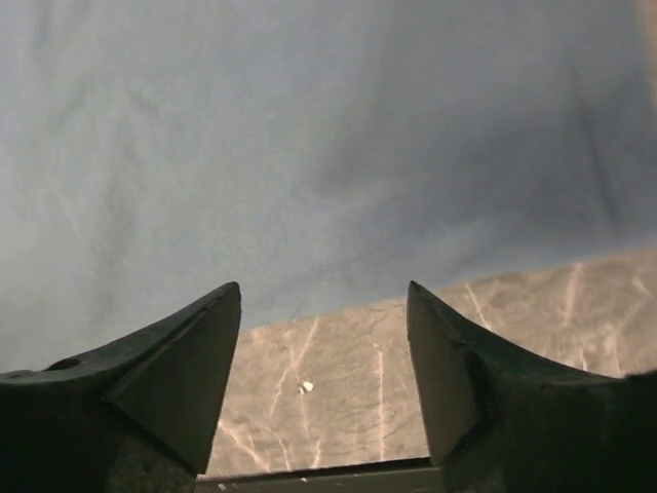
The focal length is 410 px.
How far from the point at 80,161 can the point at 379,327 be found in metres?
0.185

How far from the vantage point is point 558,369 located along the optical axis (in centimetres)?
7.4

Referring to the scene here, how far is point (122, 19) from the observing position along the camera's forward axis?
17.8 cm

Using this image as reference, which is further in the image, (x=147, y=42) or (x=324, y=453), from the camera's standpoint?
(x=324, y=453)

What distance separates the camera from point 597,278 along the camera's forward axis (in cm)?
17.9

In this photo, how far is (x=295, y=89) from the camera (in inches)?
6.86

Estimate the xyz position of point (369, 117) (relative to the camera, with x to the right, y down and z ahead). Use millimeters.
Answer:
(14, -54, 172)

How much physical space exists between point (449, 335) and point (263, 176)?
130mm

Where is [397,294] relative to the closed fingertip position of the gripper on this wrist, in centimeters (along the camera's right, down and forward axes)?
(3.7, 0.7, 5.8)

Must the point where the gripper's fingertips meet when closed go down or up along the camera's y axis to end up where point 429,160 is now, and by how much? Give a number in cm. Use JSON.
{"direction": "up", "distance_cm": 5.5}

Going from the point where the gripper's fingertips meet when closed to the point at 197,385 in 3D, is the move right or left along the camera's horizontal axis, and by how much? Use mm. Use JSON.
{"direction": "left", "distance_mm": 31}

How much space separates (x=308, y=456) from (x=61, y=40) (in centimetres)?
28.5

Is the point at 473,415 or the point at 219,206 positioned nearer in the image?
the point at 473,415

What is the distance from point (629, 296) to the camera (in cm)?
18.0

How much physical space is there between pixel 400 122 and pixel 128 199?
152 millimetres

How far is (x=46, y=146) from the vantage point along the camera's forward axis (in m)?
0.218

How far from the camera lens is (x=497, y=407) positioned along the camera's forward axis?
6.4 centimetres

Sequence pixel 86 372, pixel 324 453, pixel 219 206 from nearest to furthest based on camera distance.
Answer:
pixel 86 372 < pixel 219 206 < pixel 324 453

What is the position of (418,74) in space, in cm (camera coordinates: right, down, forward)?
(3.3, -6.8, 16.0)

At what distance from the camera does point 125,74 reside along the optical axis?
189 millimetres

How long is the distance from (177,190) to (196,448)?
14.2cm

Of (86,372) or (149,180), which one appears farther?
(149,180)

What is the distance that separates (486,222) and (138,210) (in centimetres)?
18.1

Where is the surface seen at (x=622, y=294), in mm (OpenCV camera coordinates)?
(129, 22, 180)

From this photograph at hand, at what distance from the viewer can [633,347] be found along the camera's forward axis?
0.622 feet

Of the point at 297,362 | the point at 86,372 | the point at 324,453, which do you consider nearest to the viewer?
the point at 86,372

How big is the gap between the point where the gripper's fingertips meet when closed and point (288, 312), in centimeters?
8.5
